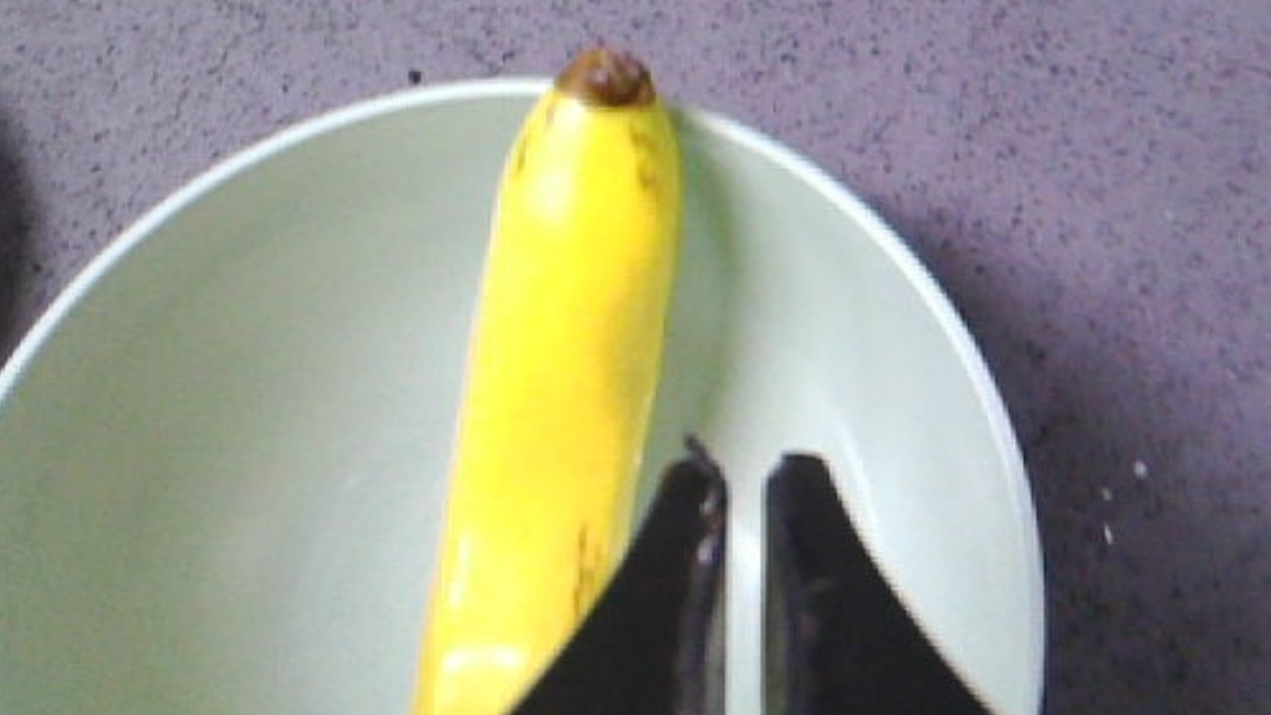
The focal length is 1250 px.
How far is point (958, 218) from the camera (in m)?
0.337
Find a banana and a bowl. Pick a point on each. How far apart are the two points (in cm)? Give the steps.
Banana: at (560, 363), depth ≈ 23.8 cm
Bowl: at (213, 466), depth ≈ 27.3 cm
Gap across the image ≈ 8.4 cm
Depth gap = 27.3 − 23.8 = 3.5 cm
Straight-line distance = √(gap across the image² + depth gap²) = √(8.4² + 3.5²) = 9.1 cm
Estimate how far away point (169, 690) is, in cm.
25.4
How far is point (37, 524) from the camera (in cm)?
23.9
